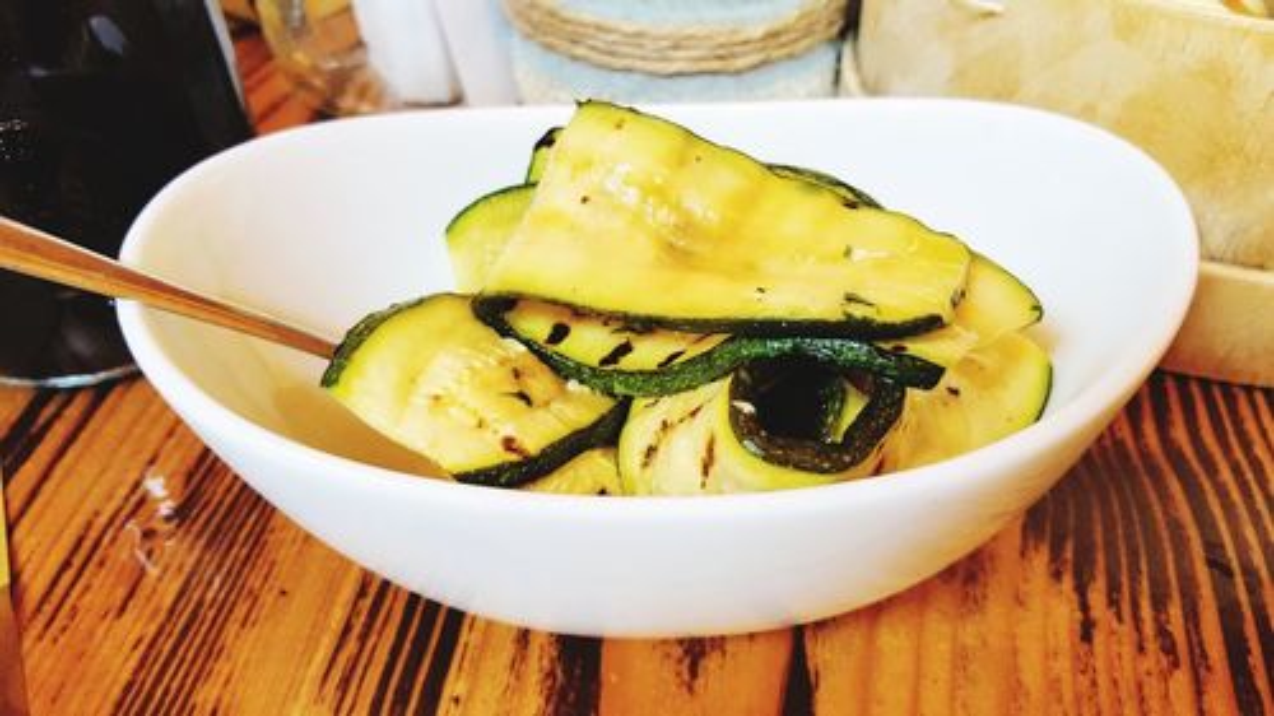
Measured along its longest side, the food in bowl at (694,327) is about 12.1cm.
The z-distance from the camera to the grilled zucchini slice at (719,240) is 28.9cm.
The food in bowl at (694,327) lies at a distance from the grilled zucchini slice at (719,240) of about 2.0cm.
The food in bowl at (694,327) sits 27.8cm from the camera.
